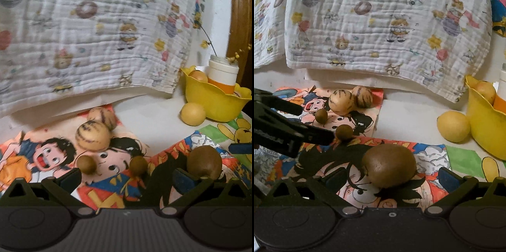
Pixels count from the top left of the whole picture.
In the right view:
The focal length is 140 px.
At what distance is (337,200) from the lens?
6.2cm

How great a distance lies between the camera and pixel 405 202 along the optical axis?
152mm

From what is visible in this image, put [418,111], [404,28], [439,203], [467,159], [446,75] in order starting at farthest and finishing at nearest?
1. [418,111]
2. [446,75]
3. [404,28]
4. [467,159]
5. [439,203]

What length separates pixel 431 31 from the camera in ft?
0.745

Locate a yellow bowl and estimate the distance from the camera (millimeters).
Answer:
[497,143], 177 millimeters

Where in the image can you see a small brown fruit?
[344, 132]

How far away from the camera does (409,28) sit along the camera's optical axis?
236mm

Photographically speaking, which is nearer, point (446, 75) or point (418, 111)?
point (446, 75)

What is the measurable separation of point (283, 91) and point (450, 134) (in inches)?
18.45

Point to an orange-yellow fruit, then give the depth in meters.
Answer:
(486, 92), 0.211 meters

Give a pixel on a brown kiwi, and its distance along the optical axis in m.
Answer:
(388, 165), 0.149 m

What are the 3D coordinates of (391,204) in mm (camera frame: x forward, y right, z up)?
(150, 11, -91)

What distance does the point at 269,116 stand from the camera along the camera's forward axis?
0.096 metres

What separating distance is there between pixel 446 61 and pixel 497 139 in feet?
0.595

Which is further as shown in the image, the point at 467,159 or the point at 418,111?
the point at 418,111

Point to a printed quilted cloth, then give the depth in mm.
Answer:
(383, 42), 264 mm

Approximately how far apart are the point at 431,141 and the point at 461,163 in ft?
0.213

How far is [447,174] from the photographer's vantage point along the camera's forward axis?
0.339 feet

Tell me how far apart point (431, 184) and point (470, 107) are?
15.9 cm

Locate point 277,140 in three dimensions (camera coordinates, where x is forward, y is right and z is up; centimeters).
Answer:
(9.2, -8.1, -1.0)

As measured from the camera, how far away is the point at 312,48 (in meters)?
0.264

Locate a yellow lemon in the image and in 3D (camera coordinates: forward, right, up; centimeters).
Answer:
(452, 126), at (22.2, 12.3, 0.1)

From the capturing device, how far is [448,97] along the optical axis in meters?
0.303
